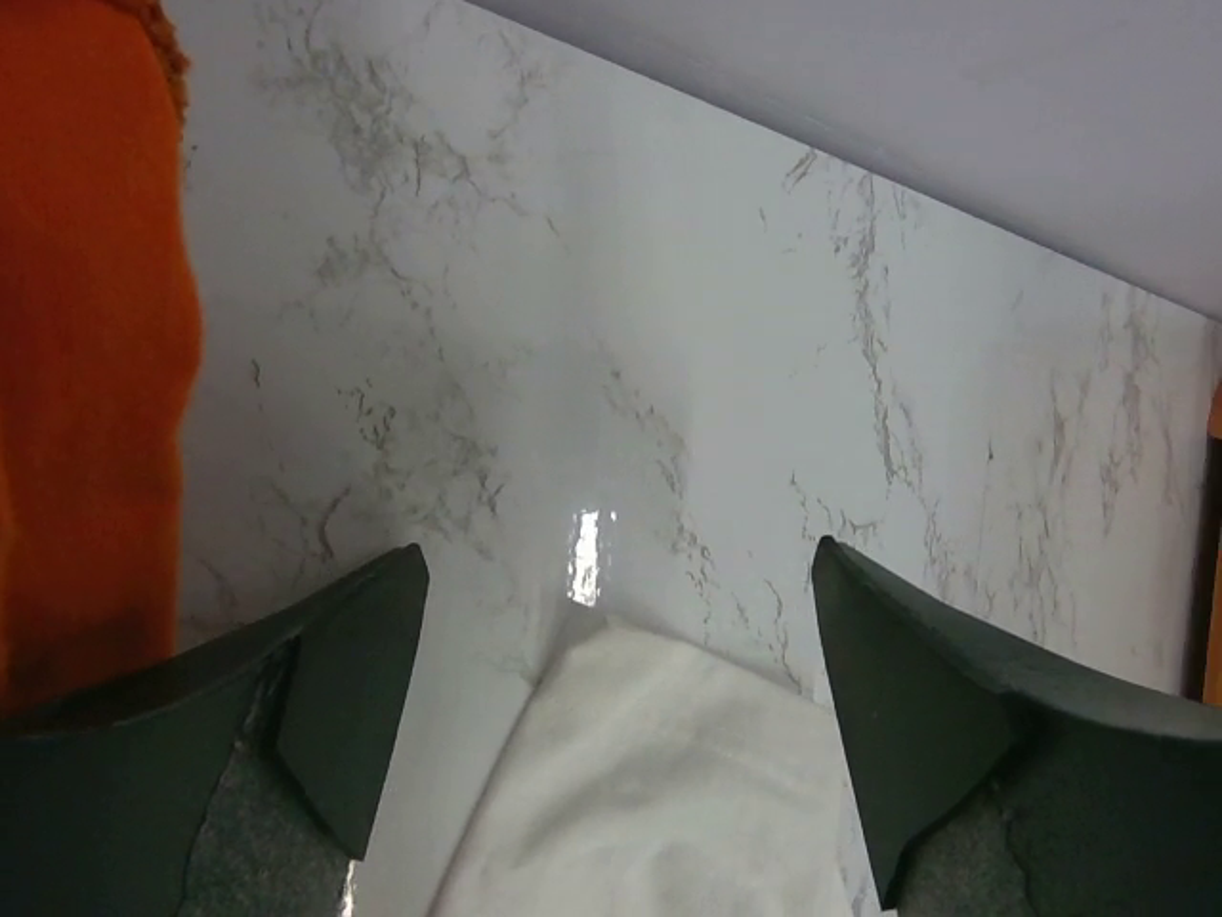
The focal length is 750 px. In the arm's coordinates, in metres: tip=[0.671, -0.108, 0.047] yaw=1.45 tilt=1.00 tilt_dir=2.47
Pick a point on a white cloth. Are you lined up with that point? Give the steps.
White cloth: pixel (663, 784)
Spot straight below the gripper: (535, 535)
Offset right in the picture ≈ 0.042 m
Offset up in the picture ≈ -0.074 m
Picture right, in the arm's axes = (cos(yaw), sin(yaw)) = (cos(1.45), sin(1.45)) = (0.121, 0.993)
Picture up, in the arm's axes = (-sin(yaw), cos(yaw)) = (-0.993, 0.121)
Move = offset right * picture right + offset up * picture up = 0.042 * (0.121, 0.993) + (-0.074) * (-0.993, 0.121) = (0.079, 0.033) m
Goal = tip + move = (0.671, -0.108) + (0.079, 0.033) = (0.750, -0.075) m
Length of the move = sqrt(0.079^2 + 0.033^2) = 0.086 m
Lined up (within 0.02 m)? 0.086 >= 0.02, so no
